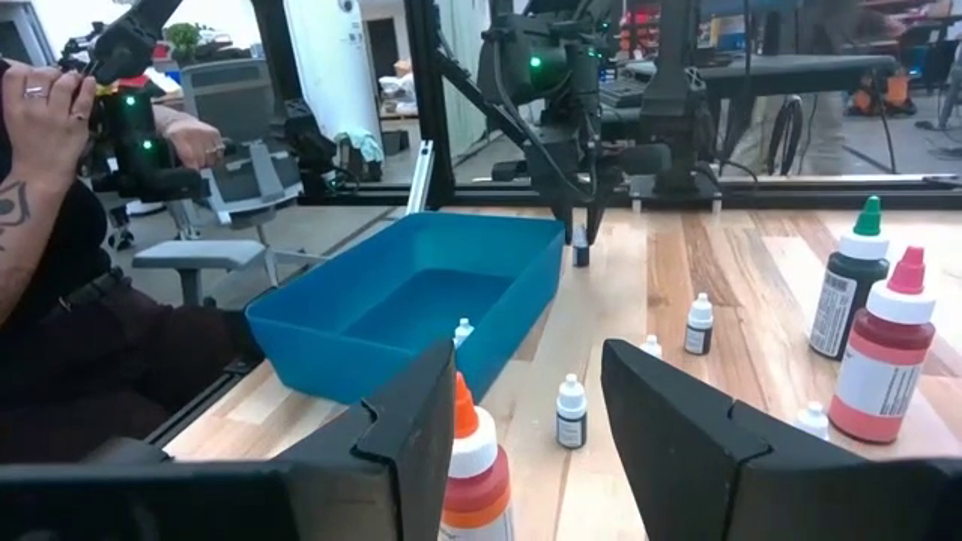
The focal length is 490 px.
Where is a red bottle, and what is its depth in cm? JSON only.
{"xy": [893, 331], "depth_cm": 26.2}
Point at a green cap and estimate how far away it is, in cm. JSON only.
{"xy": [866, 227], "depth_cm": 33.0}
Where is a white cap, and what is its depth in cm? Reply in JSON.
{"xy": [699, 314], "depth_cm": 37.6}
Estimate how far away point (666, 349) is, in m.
0.394
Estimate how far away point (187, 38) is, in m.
2.531
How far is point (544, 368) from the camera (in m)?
0.385
